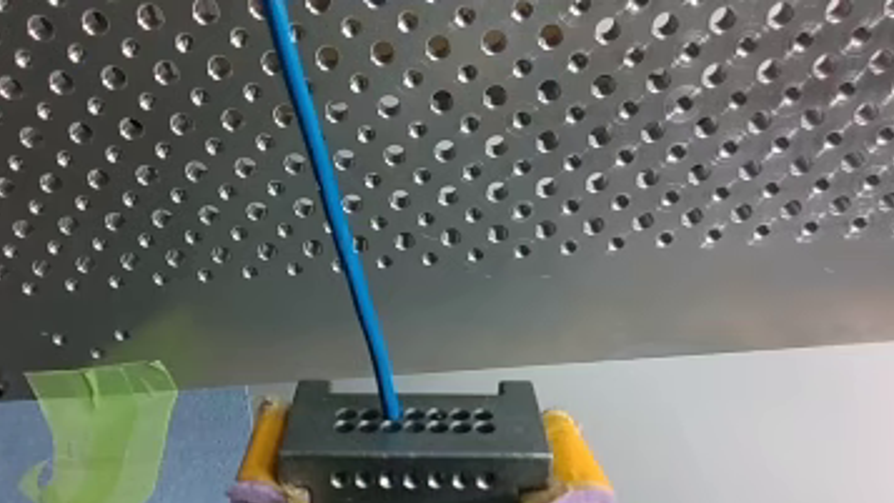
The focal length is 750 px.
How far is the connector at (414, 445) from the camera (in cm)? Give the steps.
Real size ≈ 4.1 cm
Opposite edges: (279, 445), (547, 445)
Apparent size = 547 - 279 = 268 px
Distance = focal length * real size / apparent size = 750 * 4.1 / 268 = 11.5 cm
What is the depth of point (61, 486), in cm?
37.6
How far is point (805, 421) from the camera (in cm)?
56.2
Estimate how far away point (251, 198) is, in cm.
30.9
